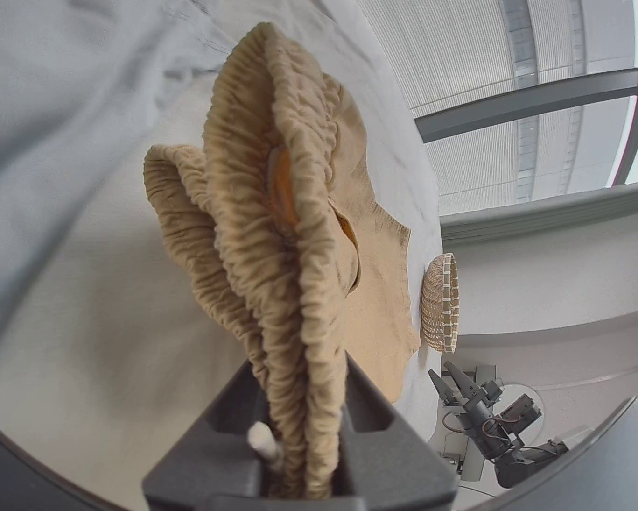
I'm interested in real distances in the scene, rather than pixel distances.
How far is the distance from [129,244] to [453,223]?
1.999m

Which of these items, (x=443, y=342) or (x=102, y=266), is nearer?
(x=102, y=266)

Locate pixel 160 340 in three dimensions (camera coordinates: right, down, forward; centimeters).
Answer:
(-8.1, 4.7, 10.8)

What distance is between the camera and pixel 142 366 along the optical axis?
9.9 cm

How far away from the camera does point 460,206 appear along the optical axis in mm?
1698

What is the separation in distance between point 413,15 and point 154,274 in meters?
1.324

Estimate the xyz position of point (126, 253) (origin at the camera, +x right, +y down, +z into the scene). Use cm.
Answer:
(-9.2, 0.2, 9.5)

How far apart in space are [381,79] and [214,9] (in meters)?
0.590

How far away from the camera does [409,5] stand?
67.7 cm

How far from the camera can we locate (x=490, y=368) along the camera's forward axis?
179.6 centimetres

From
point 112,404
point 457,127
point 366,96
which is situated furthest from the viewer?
point 457,127

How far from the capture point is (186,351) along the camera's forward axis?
12.1 cm

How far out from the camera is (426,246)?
752mm

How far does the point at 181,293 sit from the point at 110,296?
0.038m

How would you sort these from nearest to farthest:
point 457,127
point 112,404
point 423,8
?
point 112,404, point 423,8, point 457,127

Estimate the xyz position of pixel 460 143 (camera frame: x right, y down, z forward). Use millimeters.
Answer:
(854, -626, 1225)

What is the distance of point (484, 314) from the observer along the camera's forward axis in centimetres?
169.6

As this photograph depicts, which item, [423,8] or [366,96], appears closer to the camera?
[366,96]

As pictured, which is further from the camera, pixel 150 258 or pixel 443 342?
pixel 443 342

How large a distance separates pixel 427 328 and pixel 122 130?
675 millimetres

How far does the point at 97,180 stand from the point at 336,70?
0.365 metres

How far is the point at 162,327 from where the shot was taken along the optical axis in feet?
0.361

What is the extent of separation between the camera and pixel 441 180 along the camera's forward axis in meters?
1.502
